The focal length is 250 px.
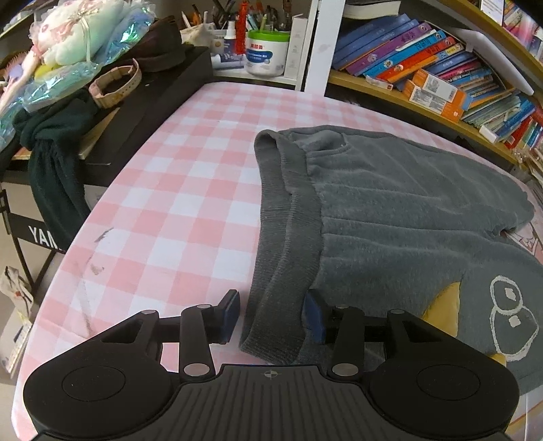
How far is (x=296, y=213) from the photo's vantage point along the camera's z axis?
0.662ft

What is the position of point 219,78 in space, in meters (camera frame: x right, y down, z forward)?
(-0.115, -0.346, 0.476)

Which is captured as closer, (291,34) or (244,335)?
(244,335)

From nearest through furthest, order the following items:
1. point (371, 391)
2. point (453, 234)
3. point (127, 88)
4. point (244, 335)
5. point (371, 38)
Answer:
point (371, 391) → point (244, 335) → point (453, 234) → point (127, 88) → point (371, 38)

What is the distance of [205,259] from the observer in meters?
0.188

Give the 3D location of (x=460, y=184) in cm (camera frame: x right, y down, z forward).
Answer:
(28.0, -7.5, 29.4)

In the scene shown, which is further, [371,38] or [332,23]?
[371,38]

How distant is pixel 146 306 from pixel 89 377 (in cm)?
11.8

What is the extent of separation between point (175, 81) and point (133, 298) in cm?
32.2

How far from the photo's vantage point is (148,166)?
9.67 inches

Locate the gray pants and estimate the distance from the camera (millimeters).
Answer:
(407,217), 221 millimeters

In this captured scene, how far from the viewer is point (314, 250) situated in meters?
0.181

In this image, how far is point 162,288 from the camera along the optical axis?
0.549 ft

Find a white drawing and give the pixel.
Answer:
[511, 325]

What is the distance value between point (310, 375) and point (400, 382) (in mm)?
24

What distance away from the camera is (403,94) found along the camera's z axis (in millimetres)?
449

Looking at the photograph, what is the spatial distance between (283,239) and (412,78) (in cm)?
52.6

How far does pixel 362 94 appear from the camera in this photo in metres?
0.478

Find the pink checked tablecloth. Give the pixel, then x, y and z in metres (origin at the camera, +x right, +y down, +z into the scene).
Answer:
(176, 210), at (-0.084, -0.022, 0.214)

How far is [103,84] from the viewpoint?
0.282 meters
